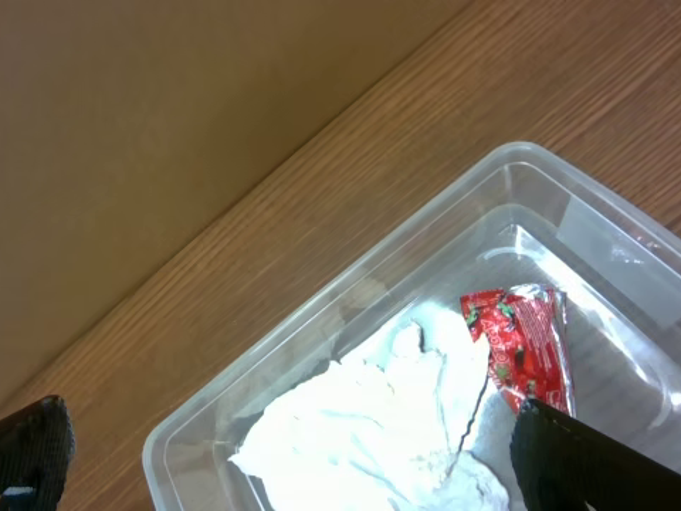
In this picture, the red wrapper near (515, 314) is left of the gripper or right? Reply in plain English.
Answer: With respect to the fingers, the red wrapper near (515, 314) is located on the right.
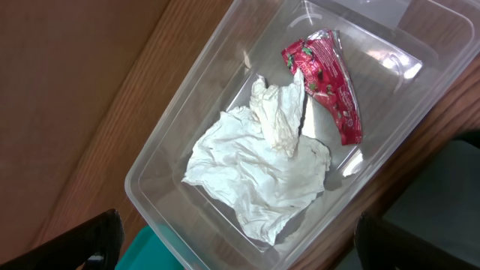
In this picture, the red wrapper near (313, 55) is left of the gripper or right? Reply in plain English.
Answer: With respect to the fingers, the red wrapper near (313, 55) is located on the right.
